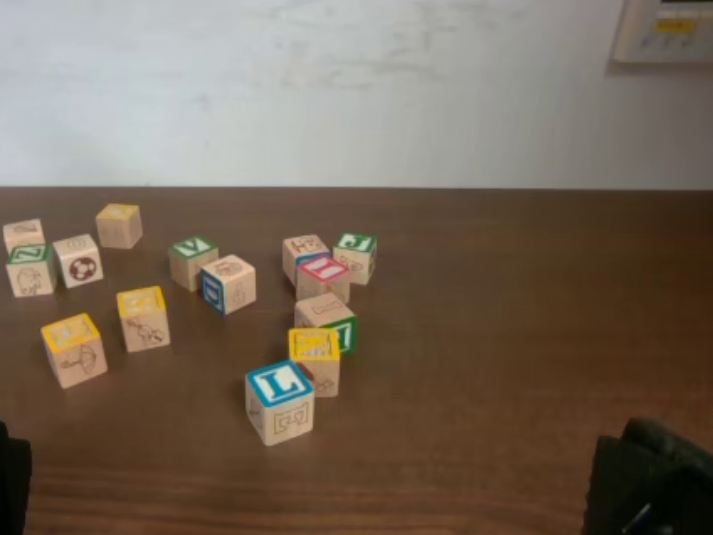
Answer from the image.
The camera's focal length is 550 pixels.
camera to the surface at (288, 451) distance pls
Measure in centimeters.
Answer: 30.2 centimetres
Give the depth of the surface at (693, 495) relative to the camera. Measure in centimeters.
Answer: 7.8 centimetres
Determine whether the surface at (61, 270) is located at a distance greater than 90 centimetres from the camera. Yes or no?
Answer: no
